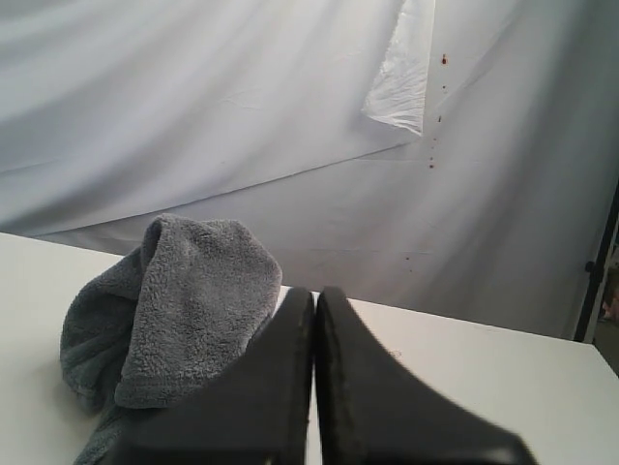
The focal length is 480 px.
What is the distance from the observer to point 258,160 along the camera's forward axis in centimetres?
120.4

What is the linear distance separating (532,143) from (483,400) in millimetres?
813

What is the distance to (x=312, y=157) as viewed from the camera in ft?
3.903

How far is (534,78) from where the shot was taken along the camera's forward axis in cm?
112.0

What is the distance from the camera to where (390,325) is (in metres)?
0.649

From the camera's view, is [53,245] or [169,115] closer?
[53,245]

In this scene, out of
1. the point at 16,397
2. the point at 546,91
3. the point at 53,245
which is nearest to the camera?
the point at 16,397

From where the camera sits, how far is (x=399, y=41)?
1101 mm

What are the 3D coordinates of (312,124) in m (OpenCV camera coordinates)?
(0.010, -0.218, 1.172)

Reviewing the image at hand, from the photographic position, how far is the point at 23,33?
1.182 meters

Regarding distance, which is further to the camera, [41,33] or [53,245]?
[41,33]

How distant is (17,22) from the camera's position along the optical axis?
117.7cm

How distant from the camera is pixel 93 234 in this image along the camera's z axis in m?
1.300

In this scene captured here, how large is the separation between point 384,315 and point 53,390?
0.415 m

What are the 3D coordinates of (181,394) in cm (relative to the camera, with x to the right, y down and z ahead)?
(-10.1, 14.3, 37.9)

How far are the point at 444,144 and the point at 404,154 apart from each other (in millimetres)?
98

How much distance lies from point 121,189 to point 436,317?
0.905 meters

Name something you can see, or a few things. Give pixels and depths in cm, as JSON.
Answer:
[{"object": "towel", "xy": [185, 301], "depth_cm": 40.8}, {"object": "dark stand", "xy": [600, 272], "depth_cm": 115.5}]
